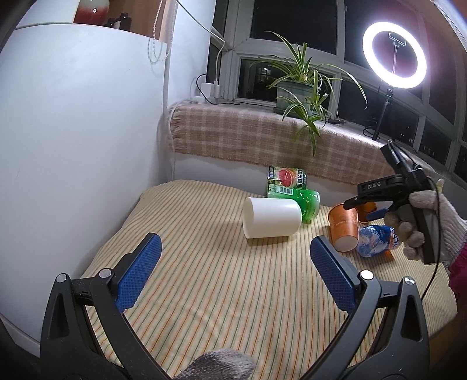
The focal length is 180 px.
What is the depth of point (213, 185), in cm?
47.2
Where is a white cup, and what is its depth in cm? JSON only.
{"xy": [266, 217], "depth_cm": 28.7}
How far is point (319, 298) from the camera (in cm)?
20.9
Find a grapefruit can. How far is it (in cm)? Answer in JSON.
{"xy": [287, 177], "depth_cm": 41.1}
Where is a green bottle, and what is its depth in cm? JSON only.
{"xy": [307, 199], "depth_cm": 35.1}
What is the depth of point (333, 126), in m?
0.47
